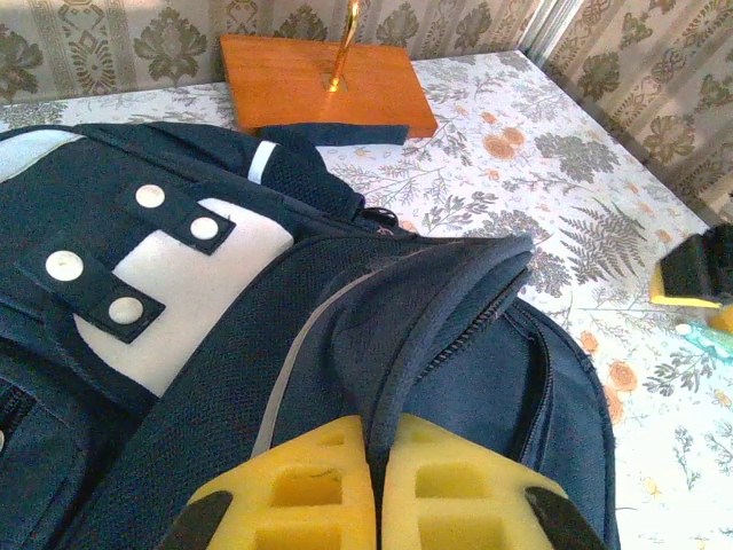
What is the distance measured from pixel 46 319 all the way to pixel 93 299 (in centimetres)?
1.9

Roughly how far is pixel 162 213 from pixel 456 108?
1.369 ft

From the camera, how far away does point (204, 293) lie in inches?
8.71

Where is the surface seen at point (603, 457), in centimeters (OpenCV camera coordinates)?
(10.7, 8.4, 20.4)

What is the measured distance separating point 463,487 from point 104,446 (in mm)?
177

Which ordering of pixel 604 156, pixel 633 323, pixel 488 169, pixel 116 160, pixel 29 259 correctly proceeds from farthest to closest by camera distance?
pixel 604 156 > pixel 488 169 > pixel 633 323 > pixel 116 160 > pixel 29 259

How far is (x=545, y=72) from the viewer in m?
0.742

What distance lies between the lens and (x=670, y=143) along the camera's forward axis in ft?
2.044

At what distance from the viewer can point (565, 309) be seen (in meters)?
0.410

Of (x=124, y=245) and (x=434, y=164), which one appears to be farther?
(x=434, y=164)

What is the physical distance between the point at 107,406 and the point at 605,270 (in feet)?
1.468

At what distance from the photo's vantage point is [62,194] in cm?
23.0

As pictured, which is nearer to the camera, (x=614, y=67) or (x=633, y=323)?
(x=633, y=323)

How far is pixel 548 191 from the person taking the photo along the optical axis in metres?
0.504

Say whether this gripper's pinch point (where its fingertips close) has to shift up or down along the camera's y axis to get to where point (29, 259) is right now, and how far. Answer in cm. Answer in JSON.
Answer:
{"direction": "up", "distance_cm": 4.2}

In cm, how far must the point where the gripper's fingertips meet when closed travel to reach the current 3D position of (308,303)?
13.1

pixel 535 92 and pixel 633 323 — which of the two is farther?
pixel 535 92

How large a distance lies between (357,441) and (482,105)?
22.34 inches

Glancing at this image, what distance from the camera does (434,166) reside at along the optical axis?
473 mm

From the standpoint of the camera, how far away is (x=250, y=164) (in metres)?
0.319

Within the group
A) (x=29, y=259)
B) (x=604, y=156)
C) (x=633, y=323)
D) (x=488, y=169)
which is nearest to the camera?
(x=29, y=259)

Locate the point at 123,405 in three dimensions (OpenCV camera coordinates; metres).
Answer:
(-0.108, 0.056, 0.193)

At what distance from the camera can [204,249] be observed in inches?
9.15

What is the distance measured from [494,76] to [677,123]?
0.259m

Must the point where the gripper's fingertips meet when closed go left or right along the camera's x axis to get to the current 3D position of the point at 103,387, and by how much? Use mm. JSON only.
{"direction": "left", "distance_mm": 117}

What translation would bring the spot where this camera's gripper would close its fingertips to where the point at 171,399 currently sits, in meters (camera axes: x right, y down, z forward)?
(-0.085, 0.017, 0.092)

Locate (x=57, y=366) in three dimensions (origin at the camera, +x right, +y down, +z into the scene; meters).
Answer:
(-0.139, 0.040, 0.197)
